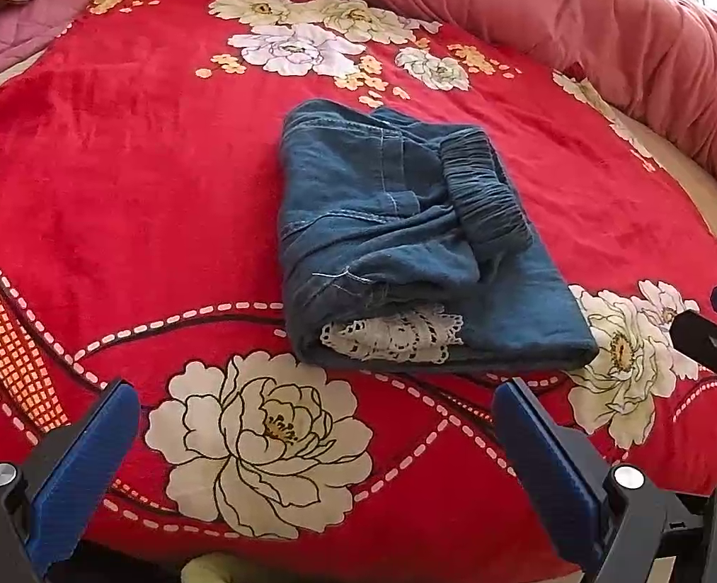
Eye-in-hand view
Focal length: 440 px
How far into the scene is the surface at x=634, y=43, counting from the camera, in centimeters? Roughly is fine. 61 cm
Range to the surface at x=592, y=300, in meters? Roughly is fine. 0.29 m
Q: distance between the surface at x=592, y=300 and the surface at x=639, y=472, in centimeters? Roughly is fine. 25 cm
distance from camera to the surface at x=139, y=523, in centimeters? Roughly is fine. 15 cm
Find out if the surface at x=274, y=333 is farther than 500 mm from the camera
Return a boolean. false
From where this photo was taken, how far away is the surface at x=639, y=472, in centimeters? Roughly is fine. 7 cm
